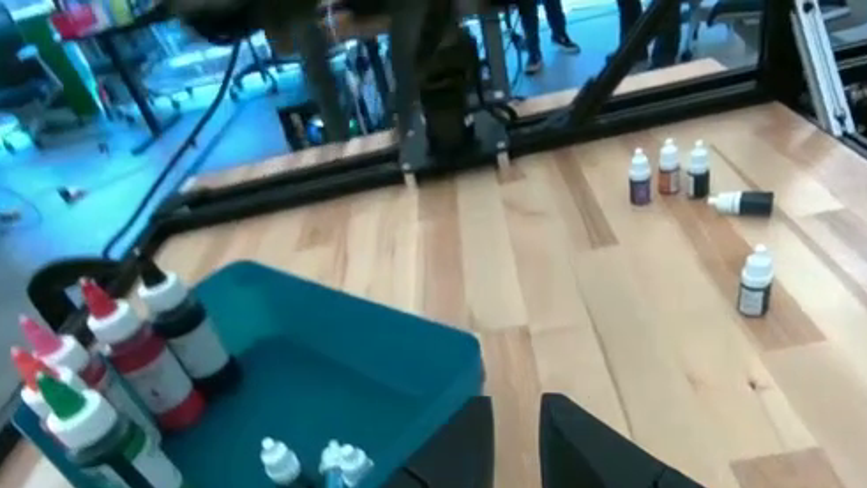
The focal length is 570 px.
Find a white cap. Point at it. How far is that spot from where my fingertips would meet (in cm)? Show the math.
Where the fingertips would meet: pixel (519, 423), depth ≈ 11.0 cm
White cap: pixel (279, 460), depth ≈ 31.1 cm
Ahead = object depth - fingertip depth = 31.1 - 11.0 = 20.1 cm
Right of the fingertips ≈ -11.2 cm
Down from the fingertips ≈ 5.5 cm
Straight-line distance = sqrt(ahead^2 + right^2 + down^2) = sqrt(20.1^2 + (-11.2)^2 + 5.5^2) = 23.7 cm
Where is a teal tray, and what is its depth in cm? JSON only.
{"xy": [362, 373], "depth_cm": 41.5}
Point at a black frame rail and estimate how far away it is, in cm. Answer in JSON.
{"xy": [601, 114], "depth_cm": 66.2}
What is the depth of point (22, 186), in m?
3.951
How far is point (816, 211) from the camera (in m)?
0.456
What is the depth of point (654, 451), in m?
0.314
